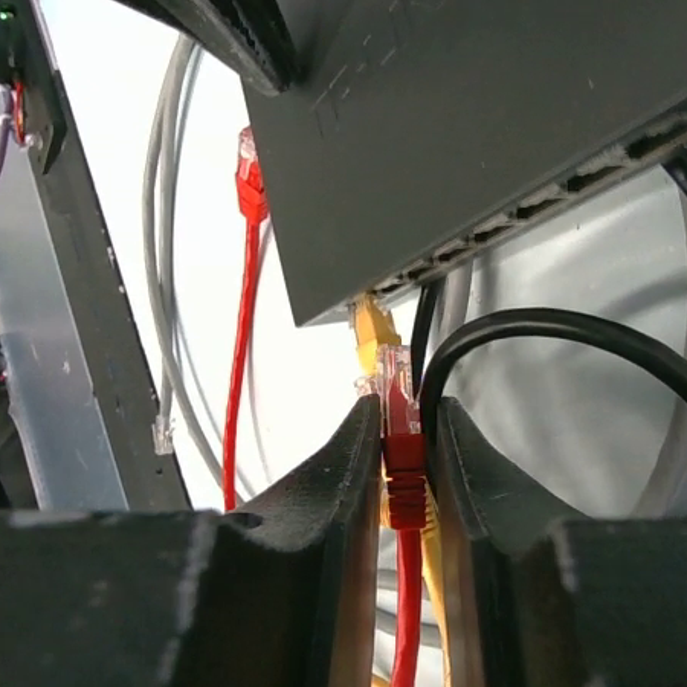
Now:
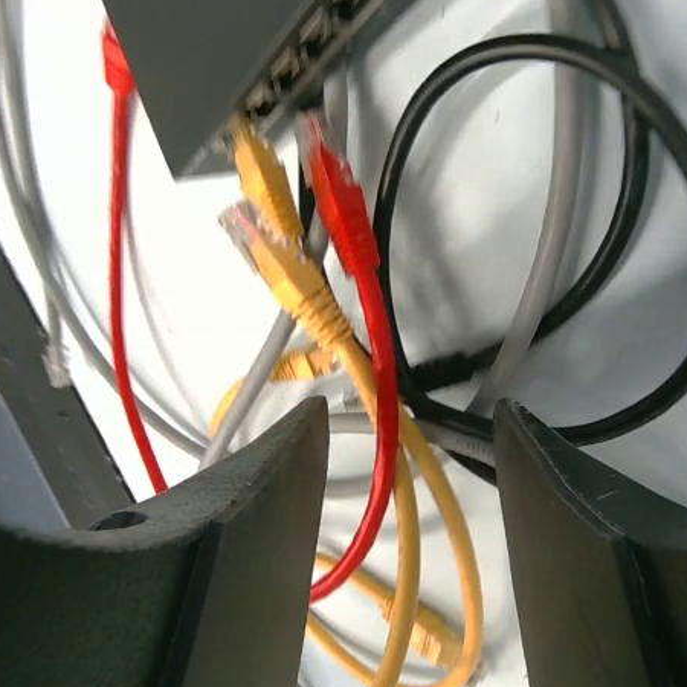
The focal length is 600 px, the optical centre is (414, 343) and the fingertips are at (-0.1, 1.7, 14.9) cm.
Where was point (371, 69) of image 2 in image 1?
[500, 258]
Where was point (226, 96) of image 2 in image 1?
[358, 284]
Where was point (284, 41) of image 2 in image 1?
[419, 256]
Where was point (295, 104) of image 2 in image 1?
[419, 283]
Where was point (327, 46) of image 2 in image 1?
[459, 254]
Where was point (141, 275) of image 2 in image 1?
[253, 382]
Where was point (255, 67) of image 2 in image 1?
[389, 269]
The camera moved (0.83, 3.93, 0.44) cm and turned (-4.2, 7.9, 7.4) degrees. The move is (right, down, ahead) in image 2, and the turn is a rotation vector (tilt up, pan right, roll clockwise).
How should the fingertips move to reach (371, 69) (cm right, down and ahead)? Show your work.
Same point in image 1: (500, 258)
Lens distortion: small
Corrected for the turn = (500, 258) rotated by (4.2, -7.9, -7.4) degrees = (403, 208)
Shift in y = 208 - 69 = 139 px
Pixels from centre = 208 - 343 = -135 px
Depth = (focal length * move down - pixels from centre * move ahead) / shift = (600 * 3.93 - (-135) * 0.44) / 139 = (2358 - (-59.4)) / 139 = 2417.4 / 139 = 17.4 cm
Right of the camera = (x - centre x) * depth / focal length = (371 - 414) * 17.4 / 600 = -1.2 cm
Down from the camera = (y - centre y) * depth / focal length = (69 - 343) * 17.4 / 600 = -7.9 cm
From the fingertips = (right, down, depth) - fingertips = (-1.2, -7.9, 17.4) - (-0.1, 1.7, 14.9) = (-1.1, -9.6, 2.5) cm
Would closing now pinch that exact spot? no
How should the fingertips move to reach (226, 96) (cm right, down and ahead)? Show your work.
Same point in image 1: (358, 284)
Lens distortion: small
Corrected for the turn = (358, 284) rotated by (4.2, -7.9, -7.4) degrees = (262, 251)
Shift in y = 251 - 96 = 155 px
Pixels from centre = 251 - 343 = -92 px
Depth = (focal length * move down - pixels from centre * move ahead) / shift = (600 * 3.93 - (-92) * 0.44) / 155 = (2358 - (-40.48)) / 155 = 2398.48 / 155 = 15.5 cm
Right of the camera = (x - centre x) * depth / focal length = (226 - 414) * 15.5 / 600 = -4.9 cm
Down from the camera = (y - centre y) * depth / focal length = (96 - 343) * 15.5 / 600 = -6.4 cm
From the fingertips = (right, down, depth) - fingertips = (-4.9, -6.4, 15.5) - (-0.1, 1.7, 14.9) = (-4.8, -8.1, 0.6) cm
Would closing now pinch that exact spot? no
